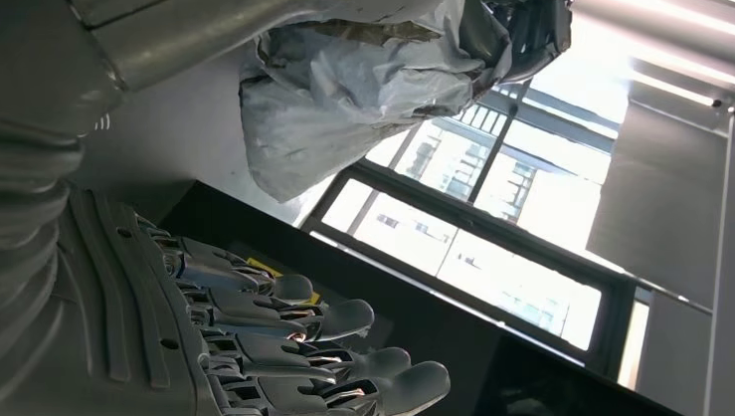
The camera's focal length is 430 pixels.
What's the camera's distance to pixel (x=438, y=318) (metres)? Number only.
0.455
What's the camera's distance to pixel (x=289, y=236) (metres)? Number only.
0.498
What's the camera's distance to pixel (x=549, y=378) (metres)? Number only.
0.435
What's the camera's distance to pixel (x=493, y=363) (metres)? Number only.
0.438
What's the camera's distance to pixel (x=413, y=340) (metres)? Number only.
0.442
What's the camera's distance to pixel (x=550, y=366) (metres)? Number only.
0.441
